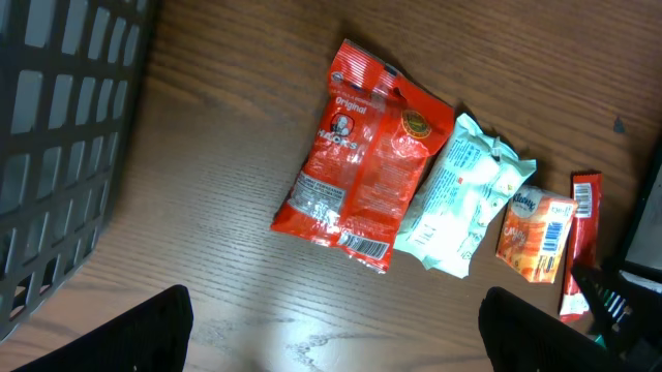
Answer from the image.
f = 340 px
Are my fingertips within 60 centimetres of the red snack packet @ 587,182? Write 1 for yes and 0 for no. 1
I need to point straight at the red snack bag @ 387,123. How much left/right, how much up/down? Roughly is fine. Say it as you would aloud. Right four centimetres, up zero centimetres
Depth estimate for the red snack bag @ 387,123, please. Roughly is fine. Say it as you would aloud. Twenty-six centimetres
